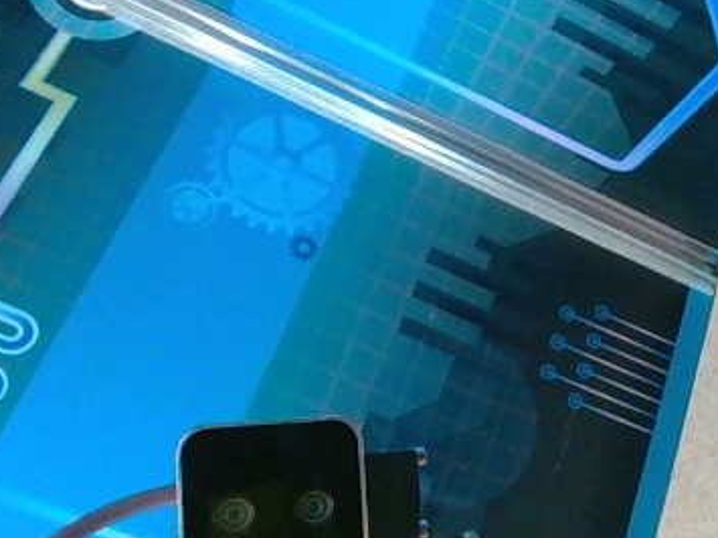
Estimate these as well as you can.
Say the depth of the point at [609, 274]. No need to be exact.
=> Roughly 895 mm.
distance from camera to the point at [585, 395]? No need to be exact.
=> Roughly 843 mm.
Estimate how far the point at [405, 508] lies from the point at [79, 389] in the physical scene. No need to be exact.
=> Roughly 640 mm.
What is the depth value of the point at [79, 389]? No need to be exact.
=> Roughly 775 mm.
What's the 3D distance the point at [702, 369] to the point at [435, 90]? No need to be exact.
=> Roughly 407 mm.
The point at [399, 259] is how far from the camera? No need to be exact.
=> Roughly 862 mm.
